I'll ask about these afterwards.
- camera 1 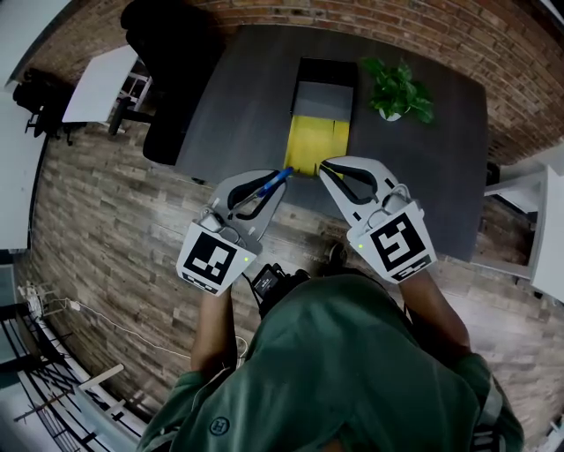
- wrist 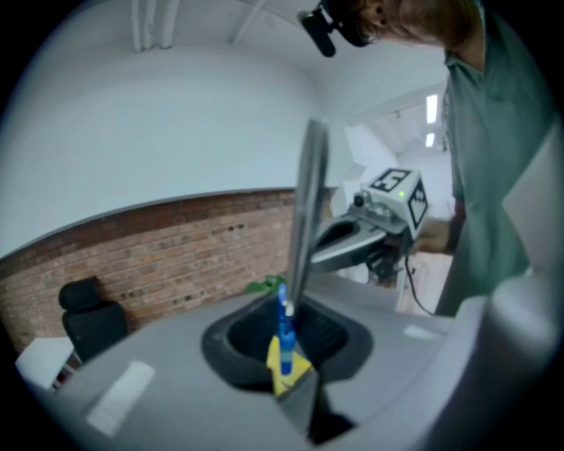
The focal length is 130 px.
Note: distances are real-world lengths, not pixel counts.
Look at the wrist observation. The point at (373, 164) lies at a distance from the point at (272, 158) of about two hundred forty-three centimetres.
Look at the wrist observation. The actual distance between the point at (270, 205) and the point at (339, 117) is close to one hundred twenty-two centimetres.
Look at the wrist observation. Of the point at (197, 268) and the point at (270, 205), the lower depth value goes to the point at (197, 268).
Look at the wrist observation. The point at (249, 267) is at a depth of eighty-seven centimetres.
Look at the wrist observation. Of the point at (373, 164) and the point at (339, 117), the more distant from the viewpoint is the point at (373, 164).
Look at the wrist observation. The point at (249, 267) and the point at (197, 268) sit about thirty-three centimetres from each other.
